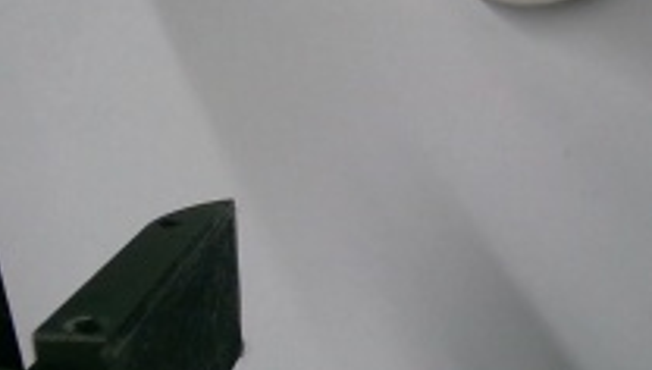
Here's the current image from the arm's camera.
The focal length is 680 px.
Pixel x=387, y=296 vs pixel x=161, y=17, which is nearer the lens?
Pixel x=387, y=296.
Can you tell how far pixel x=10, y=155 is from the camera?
Approximately 277 mm.
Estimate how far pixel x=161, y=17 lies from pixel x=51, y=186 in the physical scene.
Approximately 75 mm.
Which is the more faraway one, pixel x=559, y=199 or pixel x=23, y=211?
Pixel x=23, y=211.
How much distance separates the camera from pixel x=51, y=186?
Approximately 258 mm.
